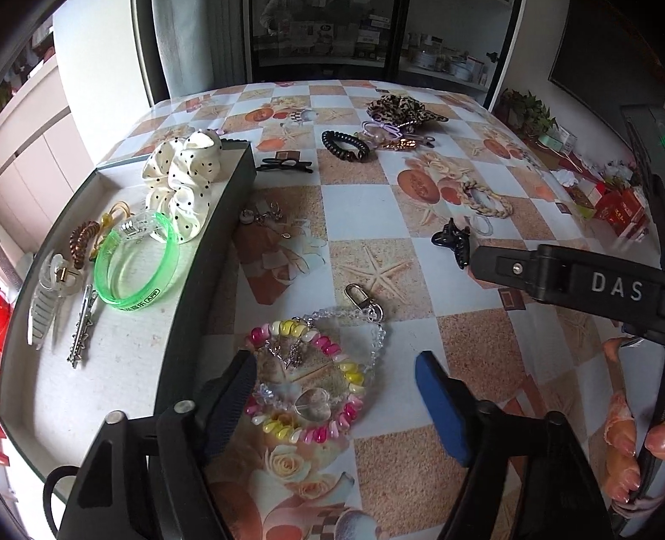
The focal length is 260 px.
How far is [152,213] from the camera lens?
15.7 centimetres

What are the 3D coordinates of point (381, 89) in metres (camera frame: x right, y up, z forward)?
(0.094, 0.352, 0.416)

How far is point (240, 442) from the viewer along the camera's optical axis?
111mm

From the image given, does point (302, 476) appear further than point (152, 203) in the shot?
No

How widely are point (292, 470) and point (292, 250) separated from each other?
14.1 cm

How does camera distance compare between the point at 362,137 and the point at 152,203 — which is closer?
the point at 152,203

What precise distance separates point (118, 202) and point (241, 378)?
0.222m

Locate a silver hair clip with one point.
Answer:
(81, 326)

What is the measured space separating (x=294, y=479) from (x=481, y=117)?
0.573 metres

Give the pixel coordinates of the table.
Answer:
(469,368)

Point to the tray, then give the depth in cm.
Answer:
(213, 232), 14.8 cm

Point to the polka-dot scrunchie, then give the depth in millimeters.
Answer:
(184,181), 156 millimeters

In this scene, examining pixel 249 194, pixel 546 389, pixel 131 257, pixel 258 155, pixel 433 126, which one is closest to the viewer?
pixel 546 389

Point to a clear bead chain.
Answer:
(371, 330)

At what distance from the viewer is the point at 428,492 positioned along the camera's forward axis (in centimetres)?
9.8

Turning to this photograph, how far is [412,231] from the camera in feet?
0.658

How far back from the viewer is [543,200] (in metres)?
0.247

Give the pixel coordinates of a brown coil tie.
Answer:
(84, 243)

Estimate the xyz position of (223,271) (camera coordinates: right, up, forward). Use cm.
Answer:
(-7.5, 0.0, 17.0)

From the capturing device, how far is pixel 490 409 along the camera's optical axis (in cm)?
6.6

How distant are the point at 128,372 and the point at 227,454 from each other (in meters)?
0.080

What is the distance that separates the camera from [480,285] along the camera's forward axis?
0.175 meters

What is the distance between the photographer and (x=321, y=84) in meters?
0.413
